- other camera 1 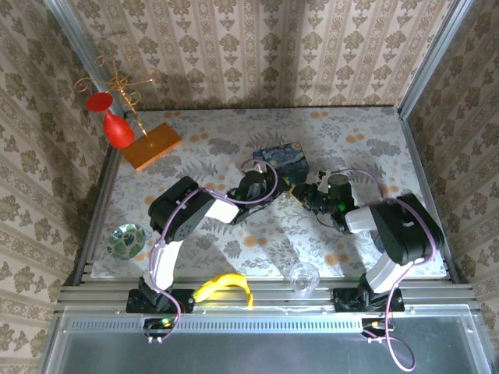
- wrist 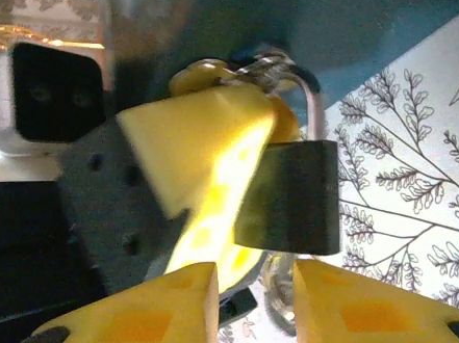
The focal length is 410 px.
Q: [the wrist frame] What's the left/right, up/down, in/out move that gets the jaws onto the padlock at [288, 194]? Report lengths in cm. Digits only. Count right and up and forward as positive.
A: [0.9, 1.1, 1.8]
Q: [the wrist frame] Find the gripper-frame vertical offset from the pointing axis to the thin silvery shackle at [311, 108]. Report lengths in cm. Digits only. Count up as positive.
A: 3.2
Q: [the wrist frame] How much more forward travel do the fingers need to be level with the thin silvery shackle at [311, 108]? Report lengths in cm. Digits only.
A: 2.7
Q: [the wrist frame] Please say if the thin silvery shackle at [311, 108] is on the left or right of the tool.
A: right
